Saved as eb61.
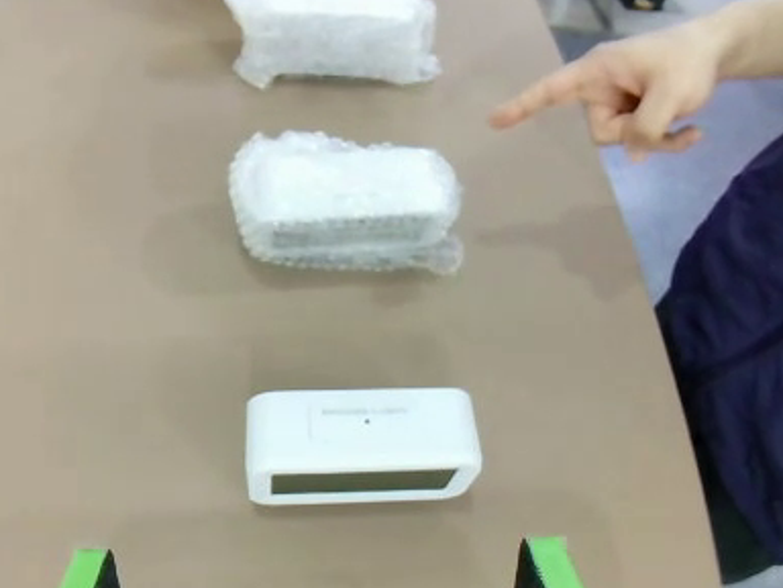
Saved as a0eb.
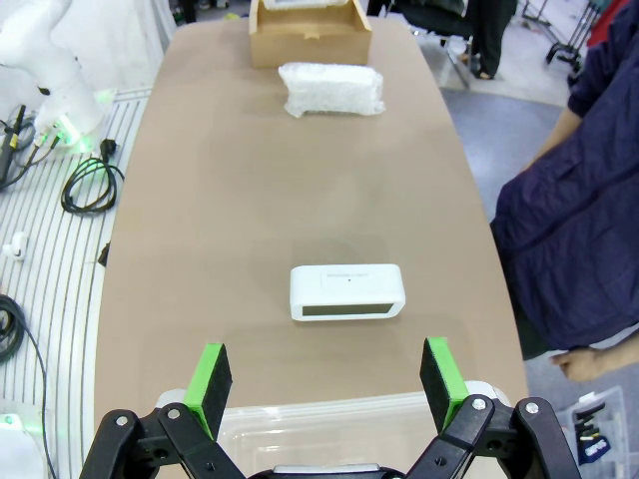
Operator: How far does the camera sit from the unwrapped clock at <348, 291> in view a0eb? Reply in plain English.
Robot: The distance between the camera and the unwrapped clock at <348, 291> in view a0eb comes out to 40.9 cm.
